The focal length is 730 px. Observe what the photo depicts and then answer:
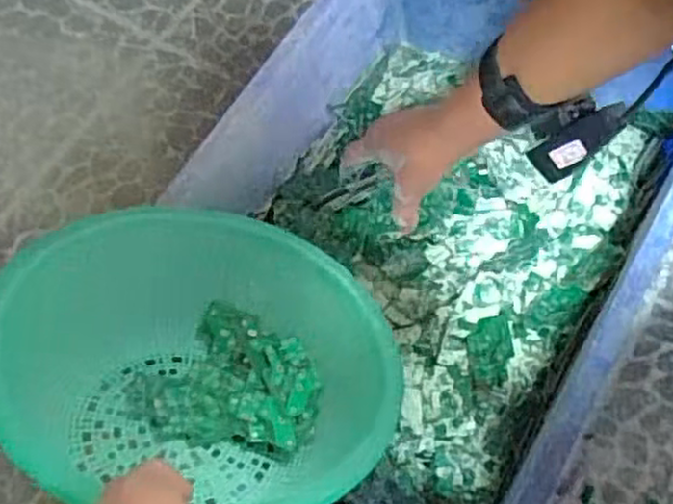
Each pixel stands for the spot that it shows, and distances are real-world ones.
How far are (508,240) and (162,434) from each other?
30.6 cm

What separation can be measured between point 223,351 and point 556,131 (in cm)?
27.8

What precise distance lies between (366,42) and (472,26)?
104 millimetres

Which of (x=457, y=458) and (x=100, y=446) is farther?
(x=457, y=458)

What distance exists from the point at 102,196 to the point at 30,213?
75 millimetres

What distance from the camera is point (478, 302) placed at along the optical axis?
60.7 centimetres

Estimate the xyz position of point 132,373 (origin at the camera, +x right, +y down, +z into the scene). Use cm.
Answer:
(-12.8, 7.8, 49.9)

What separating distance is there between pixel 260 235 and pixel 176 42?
0.42 m

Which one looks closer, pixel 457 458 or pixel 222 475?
pixel 222 475

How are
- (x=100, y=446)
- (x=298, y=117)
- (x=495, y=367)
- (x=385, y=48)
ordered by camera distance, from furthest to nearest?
(x=385, y=48)
(x=298, y=117)
(x=495, y=367)
(x=100, y=446)

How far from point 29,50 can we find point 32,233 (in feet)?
0.75

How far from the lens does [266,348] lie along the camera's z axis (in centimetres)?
51.9

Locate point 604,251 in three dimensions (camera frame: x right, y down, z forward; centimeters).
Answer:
(23.3, 0.0, 60.8)

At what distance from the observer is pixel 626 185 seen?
62.7 centimetres

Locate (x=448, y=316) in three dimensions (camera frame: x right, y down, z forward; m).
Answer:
(0.095, 0.054, 0.604)

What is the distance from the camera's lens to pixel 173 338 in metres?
0.52

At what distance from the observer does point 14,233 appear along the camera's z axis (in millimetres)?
792

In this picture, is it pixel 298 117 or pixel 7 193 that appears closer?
pixel 298 117

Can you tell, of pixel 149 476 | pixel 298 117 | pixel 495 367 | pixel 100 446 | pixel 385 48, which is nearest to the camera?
pixel 149 476

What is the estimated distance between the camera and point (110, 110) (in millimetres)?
824

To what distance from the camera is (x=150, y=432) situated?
18.76 inches

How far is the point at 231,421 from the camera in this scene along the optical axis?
48.5 centimetres

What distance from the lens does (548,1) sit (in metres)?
0.40
